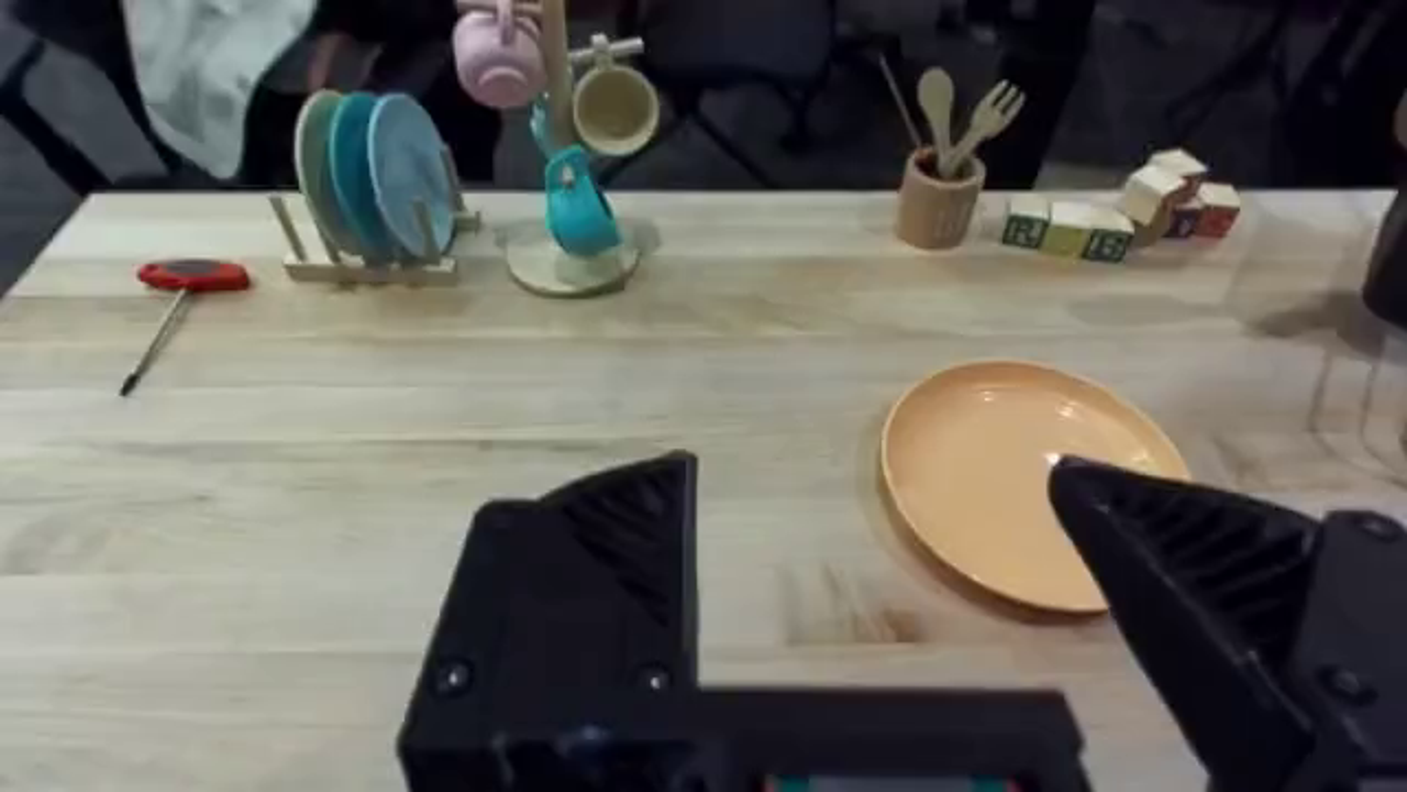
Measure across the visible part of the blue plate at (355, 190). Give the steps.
True size ≈ 10.6 cm
Opposite edges: (347, 96), (368, 255)
Size in the image = √((368 - 347)² + (255 - 96)²) = 160 px
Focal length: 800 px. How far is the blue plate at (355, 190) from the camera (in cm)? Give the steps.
Distance = focal length × true size / size in the image = 800 × 10.6 / 160 = 53.0 cm
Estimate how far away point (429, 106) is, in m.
1.194
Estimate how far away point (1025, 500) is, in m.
0.479
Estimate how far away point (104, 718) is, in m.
0.394
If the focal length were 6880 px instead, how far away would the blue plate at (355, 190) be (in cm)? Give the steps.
Distance = focal length × true size / size in the image = 6880 × 10.6 / 160 = 455.8 cm
